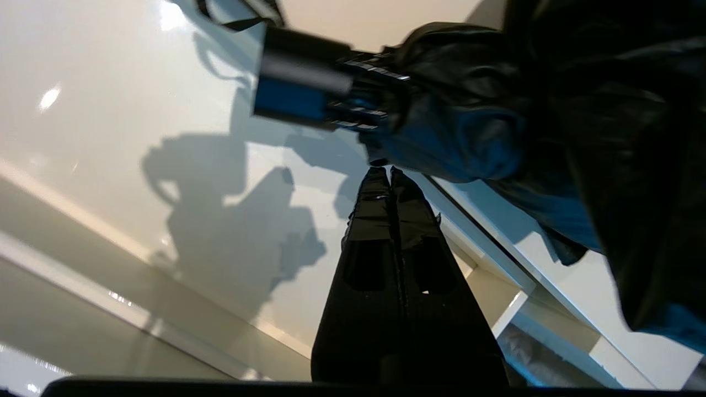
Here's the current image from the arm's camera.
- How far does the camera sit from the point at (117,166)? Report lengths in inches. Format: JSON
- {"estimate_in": 9.9}
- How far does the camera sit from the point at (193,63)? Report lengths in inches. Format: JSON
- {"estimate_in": 10.0}
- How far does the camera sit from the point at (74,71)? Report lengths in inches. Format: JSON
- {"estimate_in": 9.3}
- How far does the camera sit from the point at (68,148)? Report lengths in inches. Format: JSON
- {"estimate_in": 9.5}
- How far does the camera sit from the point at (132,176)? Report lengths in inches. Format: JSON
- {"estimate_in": 10.1}
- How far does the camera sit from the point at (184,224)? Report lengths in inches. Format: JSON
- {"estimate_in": 10.7}
